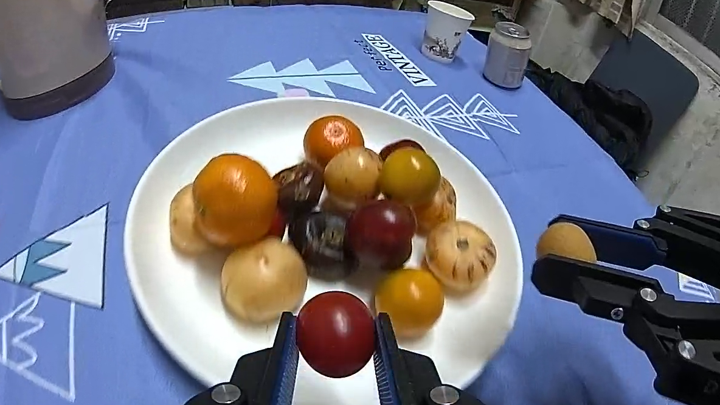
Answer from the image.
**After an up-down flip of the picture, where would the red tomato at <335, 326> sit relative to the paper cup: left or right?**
left

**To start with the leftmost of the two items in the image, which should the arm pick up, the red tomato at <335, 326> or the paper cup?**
the red tomato

